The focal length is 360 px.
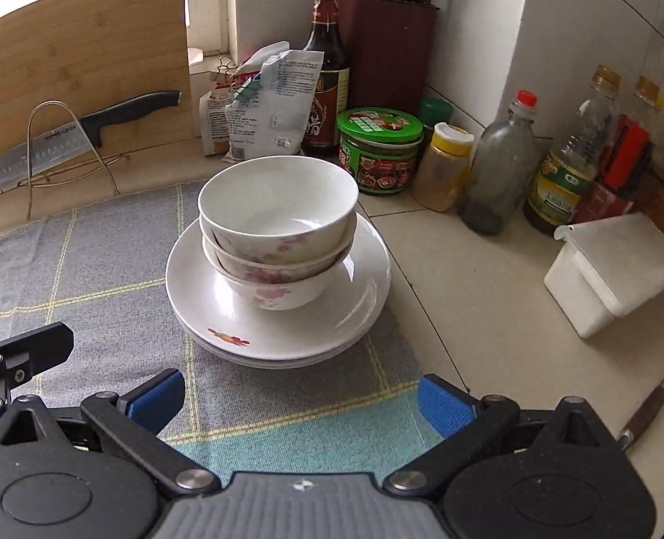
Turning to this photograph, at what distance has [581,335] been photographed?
0.32 metres

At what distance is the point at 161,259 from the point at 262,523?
342 mm

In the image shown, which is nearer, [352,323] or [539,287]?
[352,323]

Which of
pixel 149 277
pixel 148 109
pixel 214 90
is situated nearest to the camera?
pixel 149 277

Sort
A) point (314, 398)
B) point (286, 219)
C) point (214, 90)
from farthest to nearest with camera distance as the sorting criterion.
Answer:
point (214, 90) > point (286, 219) > point (314, 398)

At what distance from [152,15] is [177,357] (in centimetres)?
40.6

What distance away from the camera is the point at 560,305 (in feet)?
1.13

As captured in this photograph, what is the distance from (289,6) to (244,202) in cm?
34.9

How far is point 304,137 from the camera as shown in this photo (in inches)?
18.34

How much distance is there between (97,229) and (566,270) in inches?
20.67

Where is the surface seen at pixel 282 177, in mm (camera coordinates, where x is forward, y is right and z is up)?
(283, -39, 74)

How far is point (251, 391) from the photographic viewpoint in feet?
0.84

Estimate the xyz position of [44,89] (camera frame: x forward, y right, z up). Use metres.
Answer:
(0.310, -0.357, 0.240)

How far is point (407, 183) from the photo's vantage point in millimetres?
441

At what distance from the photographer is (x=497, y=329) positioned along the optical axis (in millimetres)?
320

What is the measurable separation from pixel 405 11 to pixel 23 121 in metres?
0.51

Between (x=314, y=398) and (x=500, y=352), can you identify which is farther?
(x=500, y=352)

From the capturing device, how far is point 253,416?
245 mm

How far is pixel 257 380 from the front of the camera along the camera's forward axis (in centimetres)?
26.4

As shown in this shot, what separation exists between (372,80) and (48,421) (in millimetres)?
482

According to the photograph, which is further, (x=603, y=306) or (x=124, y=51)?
(x=124, y=51)

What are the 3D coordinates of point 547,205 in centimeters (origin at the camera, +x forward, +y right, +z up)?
(40.4, 27.9, 8.5)

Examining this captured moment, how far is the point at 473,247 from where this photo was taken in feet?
1.29
